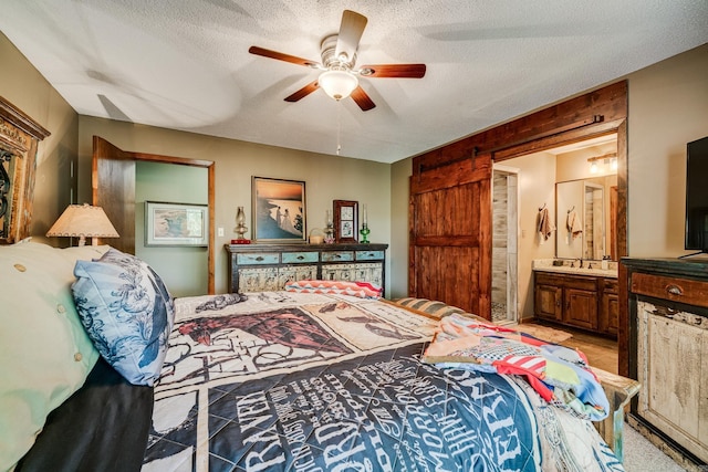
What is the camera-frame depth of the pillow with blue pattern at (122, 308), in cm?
83.3
